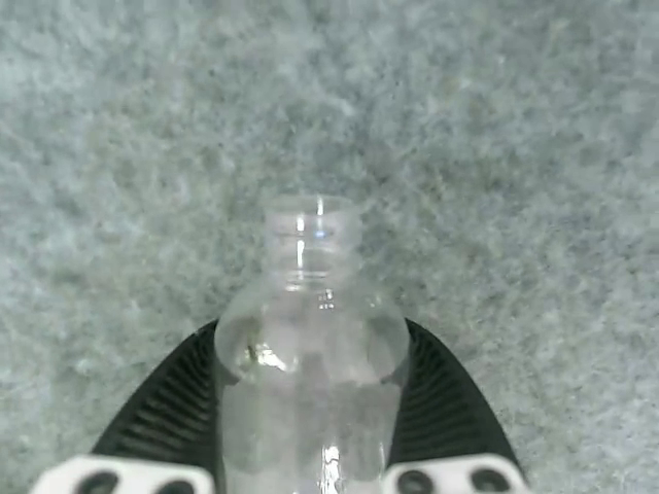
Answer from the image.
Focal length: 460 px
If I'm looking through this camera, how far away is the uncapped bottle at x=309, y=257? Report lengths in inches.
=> Approximately 4.2 in.
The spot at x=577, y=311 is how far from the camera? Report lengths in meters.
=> Approximately 0.124 m.
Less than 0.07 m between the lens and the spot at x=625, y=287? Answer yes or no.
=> No.
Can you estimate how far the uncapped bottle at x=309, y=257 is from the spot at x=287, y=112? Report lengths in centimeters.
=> Approximately 3.3 cm.
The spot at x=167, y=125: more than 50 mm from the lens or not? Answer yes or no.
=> Yes.
